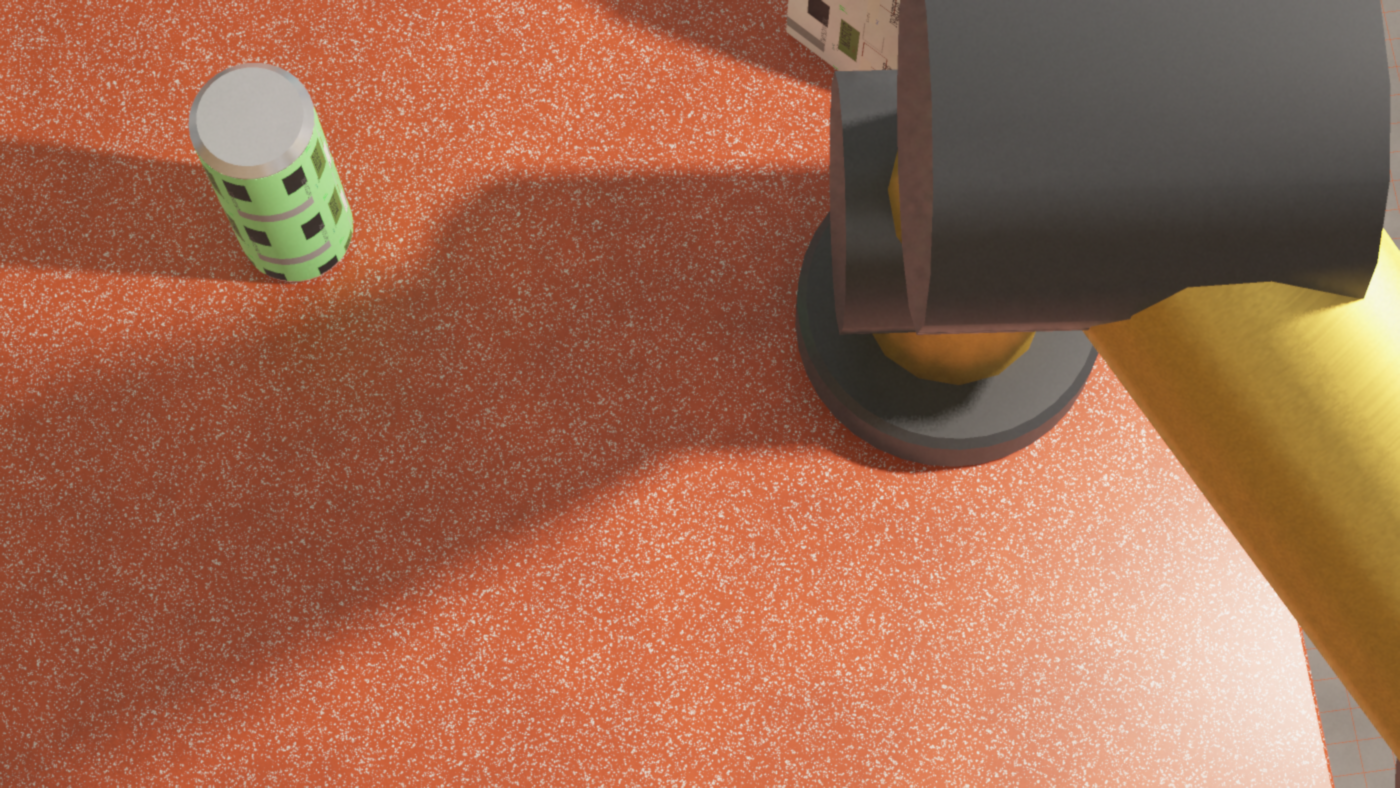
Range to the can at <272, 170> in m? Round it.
Around 1.09 m.

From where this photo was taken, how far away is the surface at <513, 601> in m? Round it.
Around 1.17 m.

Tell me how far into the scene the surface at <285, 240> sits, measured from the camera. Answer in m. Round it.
Around 1.16 m.

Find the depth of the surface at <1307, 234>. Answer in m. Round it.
Around 0.67 m.

